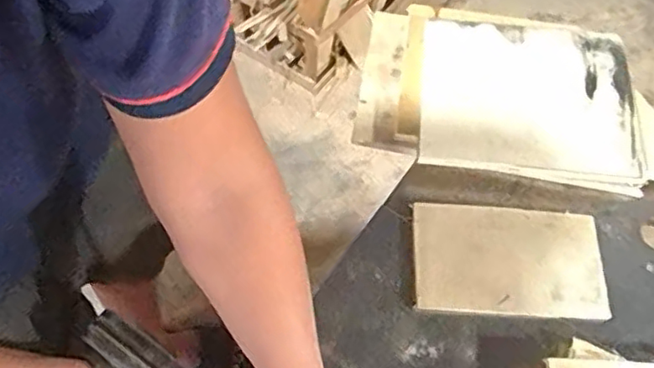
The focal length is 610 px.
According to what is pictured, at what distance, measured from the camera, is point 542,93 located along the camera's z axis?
698mm

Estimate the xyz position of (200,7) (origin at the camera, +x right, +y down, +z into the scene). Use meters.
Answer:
(-0.063, -0.088, 0.303)

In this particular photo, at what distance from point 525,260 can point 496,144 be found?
124 mm

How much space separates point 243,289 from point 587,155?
16.49 inches

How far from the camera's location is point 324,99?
1542 mm

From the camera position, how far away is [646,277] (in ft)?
2.143

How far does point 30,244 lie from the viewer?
1.835 ft

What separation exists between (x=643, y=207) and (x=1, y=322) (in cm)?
68.4

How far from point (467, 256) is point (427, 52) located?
250 millimetres

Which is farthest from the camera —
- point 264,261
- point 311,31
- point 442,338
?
point 311,31

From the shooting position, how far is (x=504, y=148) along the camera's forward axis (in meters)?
0.658

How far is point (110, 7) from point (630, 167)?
1.862 ft

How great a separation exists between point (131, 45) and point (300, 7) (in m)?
1.047

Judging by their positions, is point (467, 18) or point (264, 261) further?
point (467, 18)

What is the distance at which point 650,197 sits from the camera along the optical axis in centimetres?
70.0

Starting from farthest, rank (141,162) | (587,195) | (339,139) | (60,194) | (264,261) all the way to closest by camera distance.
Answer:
(339,139)
(587,195)
(60,194)
(264,261)
(141,162)

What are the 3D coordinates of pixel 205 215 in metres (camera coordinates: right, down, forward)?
(-0.078, 0.020, 0.386)

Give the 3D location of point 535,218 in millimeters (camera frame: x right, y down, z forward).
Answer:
(221, 36, 668)

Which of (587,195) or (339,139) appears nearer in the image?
(587,195)

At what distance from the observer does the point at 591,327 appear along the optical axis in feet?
2.040

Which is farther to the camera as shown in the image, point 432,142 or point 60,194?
point 432,142

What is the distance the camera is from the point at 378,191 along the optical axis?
1440 mm

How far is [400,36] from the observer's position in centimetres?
75.5
